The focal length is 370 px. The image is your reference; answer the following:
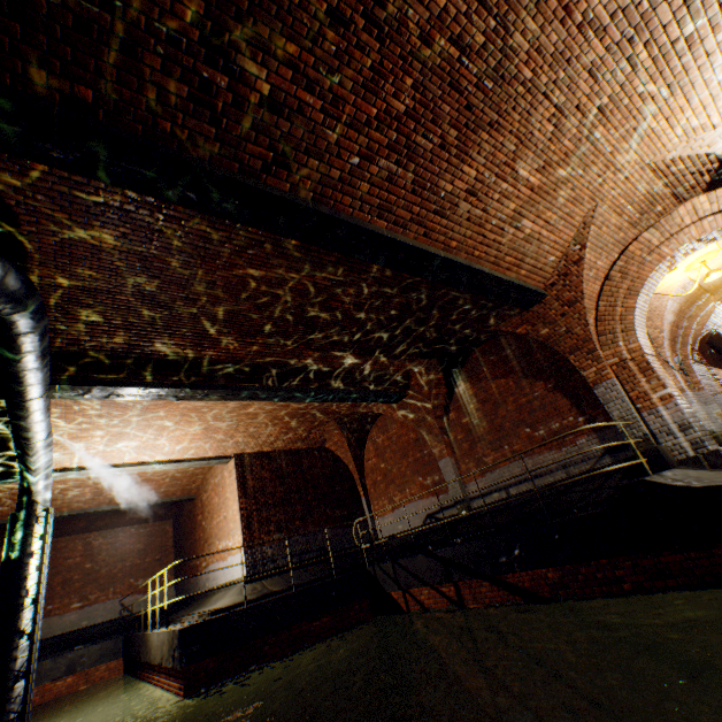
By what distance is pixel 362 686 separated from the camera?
9054mm

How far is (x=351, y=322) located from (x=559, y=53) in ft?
17.3

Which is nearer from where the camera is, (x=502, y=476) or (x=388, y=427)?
(x=502, y=476)

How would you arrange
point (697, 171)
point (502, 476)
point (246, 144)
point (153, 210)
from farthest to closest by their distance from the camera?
point (502, 476) → point (697, 171) → point (153, 210) → point (246, 144)

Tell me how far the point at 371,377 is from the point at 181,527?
45.7ft

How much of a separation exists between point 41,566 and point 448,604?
9472 mm

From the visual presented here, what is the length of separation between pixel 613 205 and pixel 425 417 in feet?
23.8

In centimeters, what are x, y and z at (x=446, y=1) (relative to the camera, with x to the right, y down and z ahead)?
(83, -349, 360)

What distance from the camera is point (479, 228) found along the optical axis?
6.20 meters

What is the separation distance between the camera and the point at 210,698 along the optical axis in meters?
7.43

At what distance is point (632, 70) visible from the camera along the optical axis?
15.3 ft

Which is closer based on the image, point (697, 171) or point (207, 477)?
point (697, 171)

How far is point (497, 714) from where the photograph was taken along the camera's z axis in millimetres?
7263

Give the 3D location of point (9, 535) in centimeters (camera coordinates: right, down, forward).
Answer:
(-816, 405, 850)

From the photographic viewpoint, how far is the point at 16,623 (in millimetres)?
7913

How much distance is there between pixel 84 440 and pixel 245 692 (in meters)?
7.06

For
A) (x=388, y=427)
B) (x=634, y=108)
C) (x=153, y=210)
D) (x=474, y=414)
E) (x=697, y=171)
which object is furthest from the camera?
(x=388, y=427)

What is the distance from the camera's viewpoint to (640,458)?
6.92 m

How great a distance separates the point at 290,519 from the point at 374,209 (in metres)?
10.8

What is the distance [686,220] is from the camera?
721 centimetres

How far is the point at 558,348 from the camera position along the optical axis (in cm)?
870

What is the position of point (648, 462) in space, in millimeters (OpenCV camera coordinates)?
(5474, 1938, 6990)

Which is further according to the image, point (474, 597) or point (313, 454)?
point (313, 454)
